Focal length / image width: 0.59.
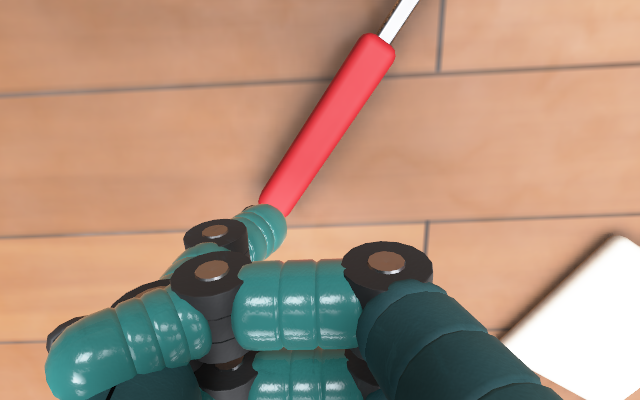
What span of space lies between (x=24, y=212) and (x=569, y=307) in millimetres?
320

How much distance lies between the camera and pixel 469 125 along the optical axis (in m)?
0.19

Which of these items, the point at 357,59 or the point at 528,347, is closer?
the point at 357,59

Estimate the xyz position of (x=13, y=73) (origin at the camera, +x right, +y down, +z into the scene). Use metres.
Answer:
(-0.150, -0.062, 0.188)

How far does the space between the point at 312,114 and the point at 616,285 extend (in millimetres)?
197

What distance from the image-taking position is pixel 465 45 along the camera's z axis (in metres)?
0.18

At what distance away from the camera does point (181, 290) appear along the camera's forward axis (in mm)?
70

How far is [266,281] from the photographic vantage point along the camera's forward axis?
0.07 metres

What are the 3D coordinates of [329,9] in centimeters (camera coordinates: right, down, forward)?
(0.4, -8.7, 17.4)

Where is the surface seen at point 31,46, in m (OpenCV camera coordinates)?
(-0.137, -0.073, 0.182)

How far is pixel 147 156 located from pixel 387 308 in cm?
17.9

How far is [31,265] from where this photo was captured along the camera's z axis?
0.23 meters

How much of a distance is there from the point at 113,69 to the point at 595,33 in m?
0.23

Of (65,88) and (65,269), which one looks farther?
(65,269)

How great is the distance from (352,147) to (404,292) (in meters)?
0.14

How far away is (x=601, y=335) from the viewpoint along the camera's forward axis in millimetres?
232

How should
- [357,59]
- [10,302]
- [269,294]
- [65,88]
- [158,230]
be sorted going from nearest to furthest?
[269,294] → [357,59] → [65,88] → [158,230] → [10,302]

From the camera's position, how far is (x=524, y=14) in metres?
0.17

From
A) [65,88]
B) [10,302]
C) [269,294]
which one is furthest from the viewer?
[10,302]

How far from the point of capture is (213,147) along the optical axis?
0.20 meters

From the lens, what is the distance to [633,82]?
18.5 cm

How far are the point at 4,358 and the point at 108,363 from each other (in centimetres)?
28.7
